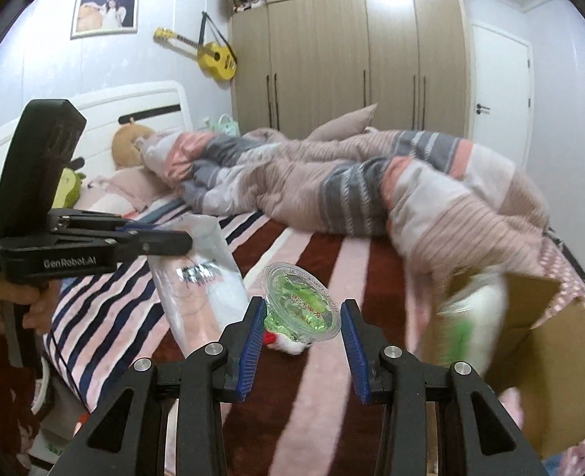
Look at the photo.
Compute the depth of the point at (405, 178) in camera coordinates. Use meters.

0.407 meters

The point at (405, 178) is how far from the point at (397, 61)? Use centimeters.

176.2 centimeters

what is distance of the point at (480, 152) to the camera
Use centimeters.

45.9 centimeters

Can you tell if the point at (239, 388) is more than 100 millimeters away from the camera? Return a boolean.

false

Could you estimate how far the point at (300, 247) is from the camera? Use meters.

0.527 meters

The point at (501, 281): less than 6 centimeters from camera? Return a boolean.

false

